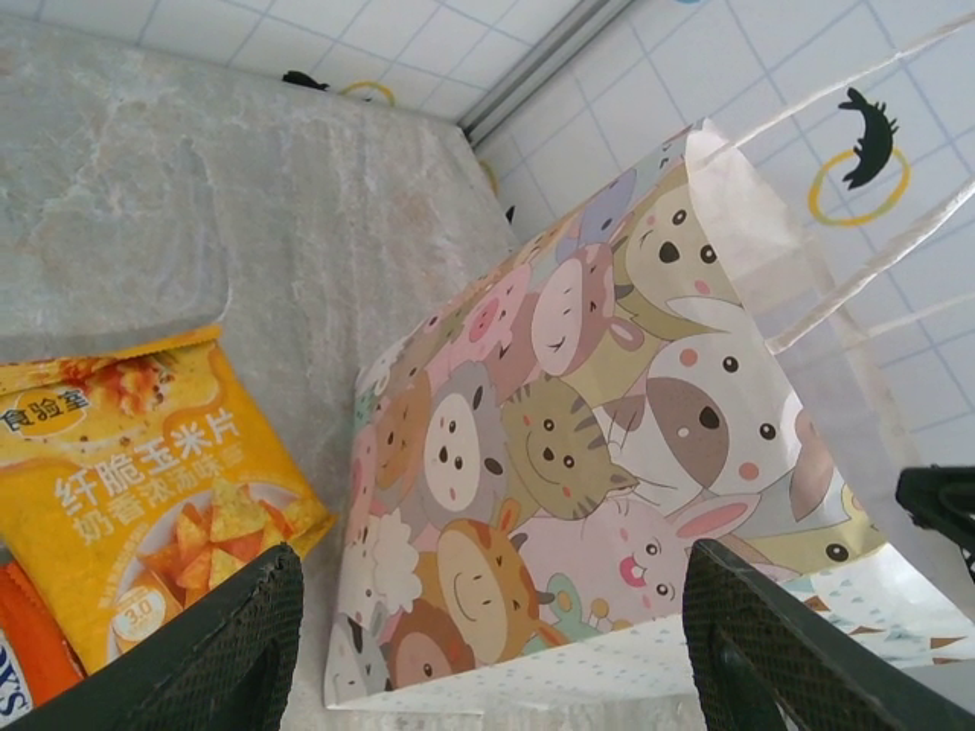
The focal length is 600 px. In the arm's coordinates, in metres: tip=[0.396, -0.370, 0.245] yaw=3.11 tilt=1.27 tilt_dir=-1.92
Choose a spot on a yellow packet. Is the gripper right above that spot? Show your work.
Yellow packet: pixel (151, 504)
Spot straight below the gripper: (61, 719)
Gap right in the image ≈ -0.003 m
Gap up in the image ≈ 0.080 m
Image right, in the arm's axes = (cos(yaw), sin(yaw)) = (cos(3.11), sin(3.11)) = (-1.000, 0.032)
Image up, in the arm's axes = (-sin(yaw), cos(yaw)) = (-0.032, -1.000)
Move = gap right * image right + gap up * image up = -0.003 * (-1.000, 0.032) + 0.080 * (-0.032, -1.000) = (0.000, -0.080) m
New position = tip + move = (0.396, -0.370) + (0.000, -0.080) = (0.396, -0.450) m
Length of the move = sqrt(0.000^2 + (-0.080)^2) = 0.080 m
Lined up (within 0.02 m)? 0.080 >= 0.02, so no
